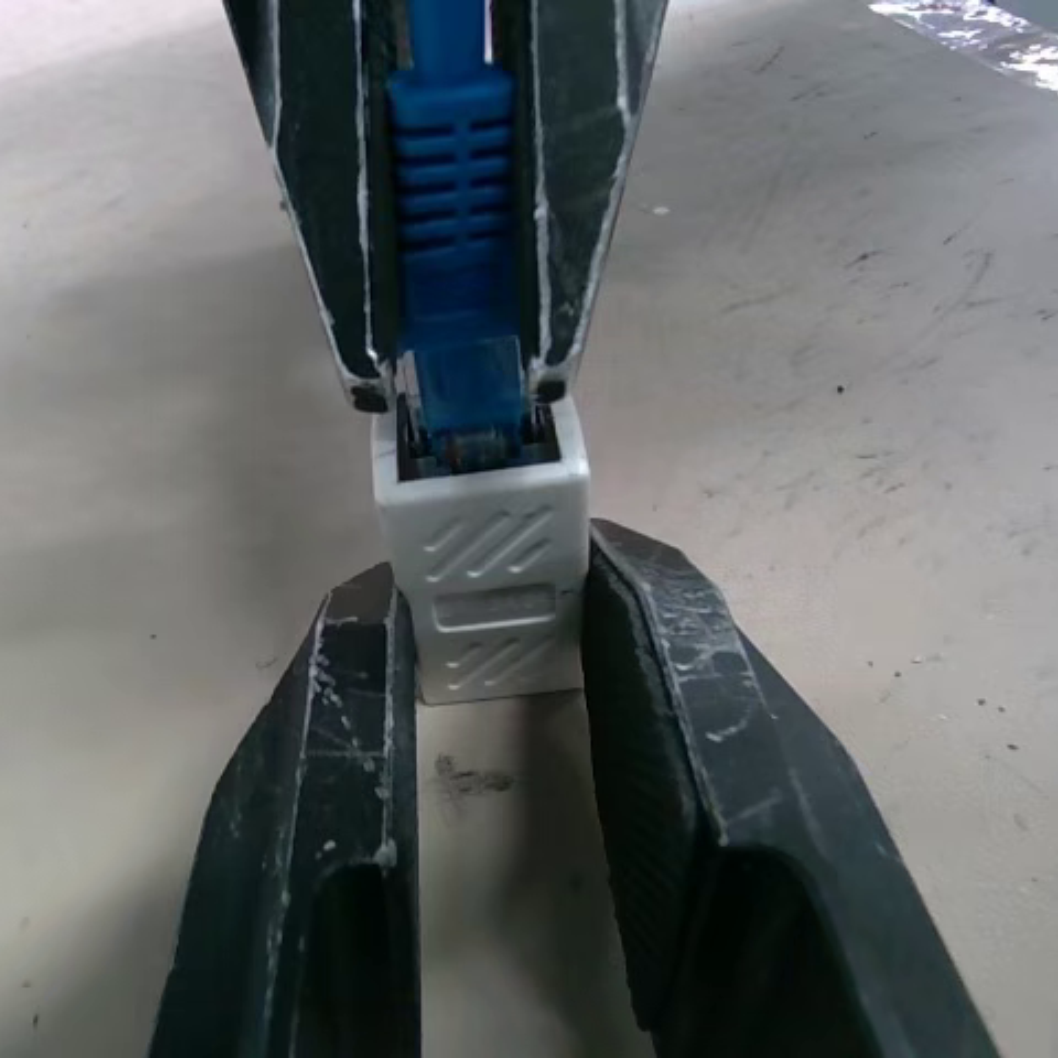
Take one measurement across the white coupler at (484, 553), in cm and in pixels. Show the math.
True size ≈ 1.9 cm
Edge pixels: (391, 563), (587, 544)
Apparent size = √((587 − 391)² + (563 − 544)²) = 197 px
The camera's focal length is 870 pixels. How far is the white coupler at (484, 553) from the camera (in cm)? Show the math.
Distance = focal length × true size / apparent size = 870 × 1.9 / 197 = 8.4 cm
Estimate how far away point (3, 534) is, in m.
0.124
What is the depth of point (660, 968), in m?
0.066
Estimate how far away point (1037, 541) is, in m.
0.102
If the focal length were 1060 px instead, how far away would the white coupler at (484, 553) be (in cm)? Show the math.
Distance = focal length × true size / apparent size = 1060 × 1.9 / 197 = 10.2 cm
